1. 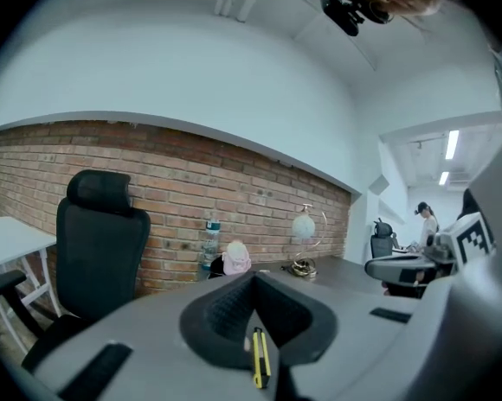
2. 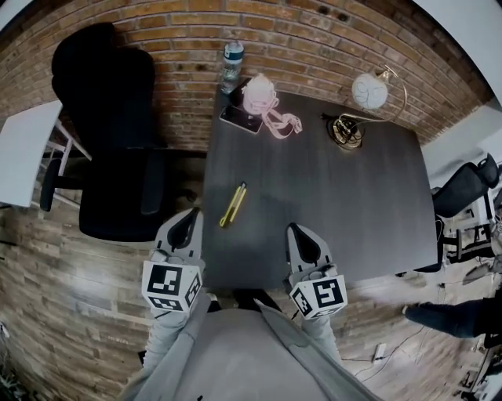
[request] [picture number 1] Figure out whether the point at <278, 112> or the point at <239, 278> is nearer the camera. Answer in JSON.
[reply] {"result": "point at <239, 278>"}
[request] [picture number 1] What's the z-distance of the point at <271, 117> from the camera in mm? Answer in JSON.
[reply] {"result_mm": 693}
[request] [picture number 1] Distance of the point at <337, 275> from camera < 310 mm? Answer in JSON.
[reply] {"result": false}
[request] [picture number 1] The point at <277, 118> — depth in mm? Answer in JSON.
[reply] {"result_mm": 709}
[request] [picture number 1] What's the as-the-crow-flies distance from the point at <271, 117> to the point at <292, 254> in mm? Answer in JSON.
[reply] {"result_mm": 921}
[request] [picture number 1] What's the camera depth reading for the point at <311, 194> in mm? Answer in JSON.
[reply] {"result_mm": 976}
